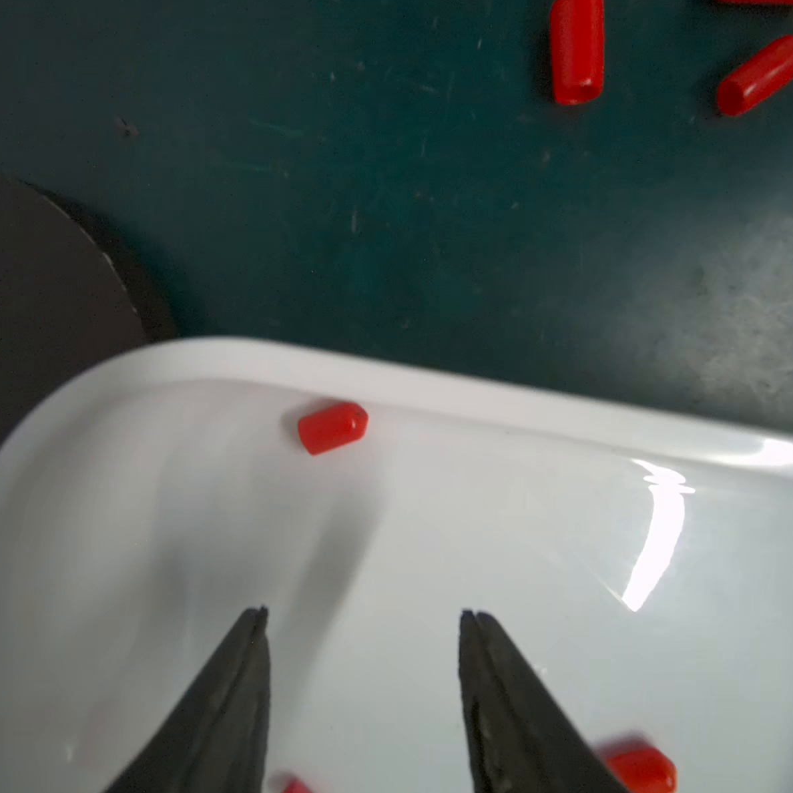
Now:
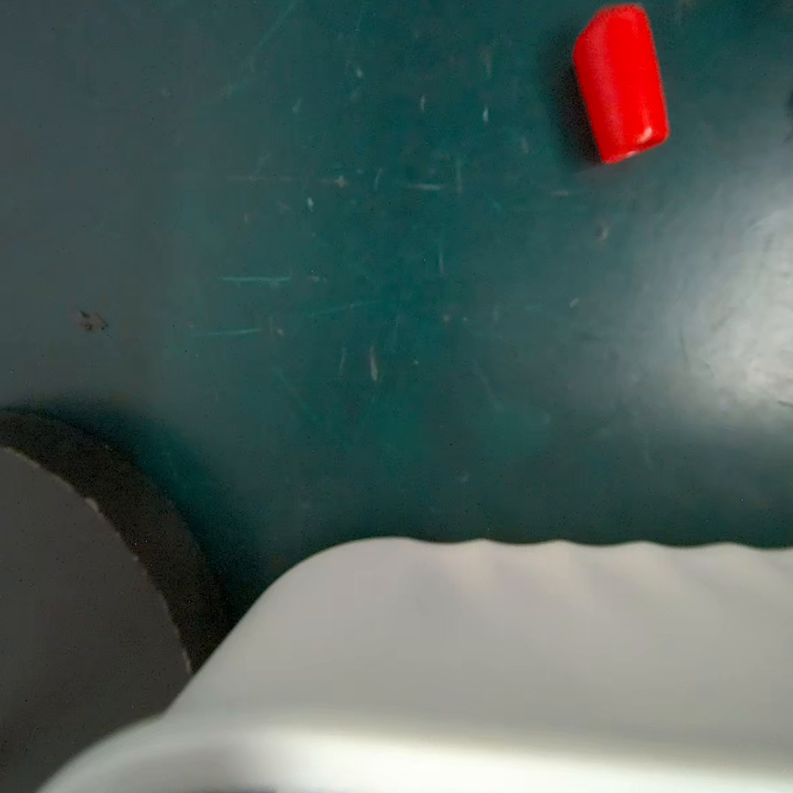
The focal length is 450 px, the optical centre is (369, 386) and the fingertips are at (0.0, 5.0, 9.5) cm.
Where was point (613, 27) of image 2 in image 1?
out of view
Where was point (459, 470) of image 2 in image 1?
[403, 318]
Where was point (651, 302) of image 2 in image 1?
[569, 219]
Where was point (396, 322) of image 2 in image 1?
[378, 188]
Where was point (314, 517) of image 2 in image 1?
[281, 334]
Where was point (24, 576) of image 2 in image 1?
[35, 307]
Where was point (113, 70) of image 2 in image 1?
out of view
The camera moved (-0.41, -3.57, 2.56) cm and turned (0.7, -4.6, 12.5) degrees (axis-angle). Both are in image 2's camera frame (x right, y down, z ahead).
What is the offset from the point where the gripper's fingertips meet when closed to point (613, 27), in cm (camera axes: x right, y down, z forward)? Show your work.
In image 1: out of view, so can't triangulate
Depth ~ 7.8 cm
Right of the camera ~ 4.3 cm
Down from the camera ~ -5.9 cm
Offset = (right, down, depth) - fingertips = (4.3, -5.9, 7.8) - (0.0, 5.0, 9.5) = (4.3, -10.9, -1.7) cm
Would closing now pinch that exact spot? no
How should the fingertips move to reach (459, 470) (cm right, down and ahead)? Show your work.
In image 1: (403, 318)
Lens distortion: small
Without the rotation = (403, 318) rotated by (-0.7, 4.6, -12.5) degrees = (424, 313)
Shift in y = 313 - 470 = -157 px
Pixels from centre = 313 - 386 = -73 px
Depth = (focal length * move down - pixels from centre * move ahead) / shift = (450 * (-3.57) - (-73) * 2.56) / (-157) = (-1606.5 - (-186.88)) / (-157) = -1419.62 / (-157) = 9.0 cm
Right of the camera = (x - centre x) * depth / focal length = (459 - 369) * 9.0 / 450 = 1.8 cm
Down from the camera = (y - centre y) * depth / focal length = (470 - 386) * 9.0 / 450 = 1.7 cm
Offset = (right, down, depth) - fingertips = (1.8, 1.7, 9.0) - (0.0, 5.0, 9.5) = (1.8, -3.3, -0.5) cm
Would closing now pinch that exact spot? no
